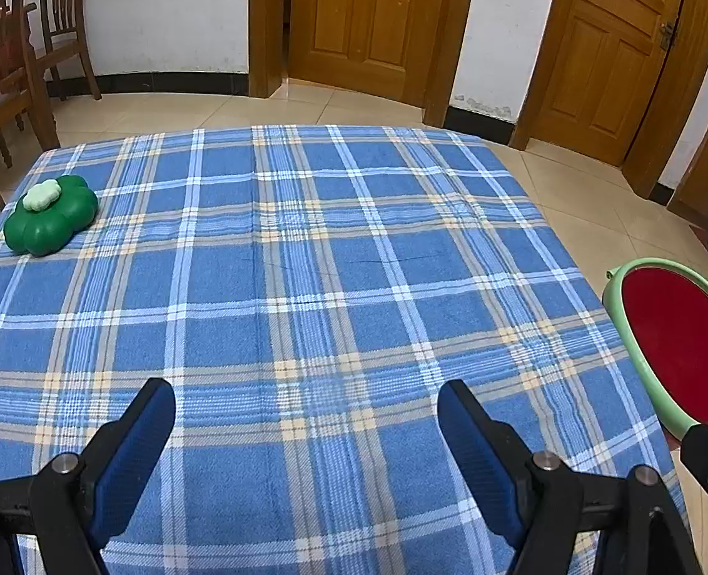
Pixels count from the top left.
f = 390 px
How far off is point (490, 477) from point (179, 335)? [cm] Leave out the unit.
20.2
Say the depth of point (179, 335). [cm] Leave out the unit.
22.2
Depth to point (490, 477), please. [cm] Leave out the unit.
7.7
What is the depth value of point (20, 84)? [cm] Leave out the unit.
85.7
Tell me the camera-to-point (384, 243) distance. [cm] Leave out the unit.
29.9
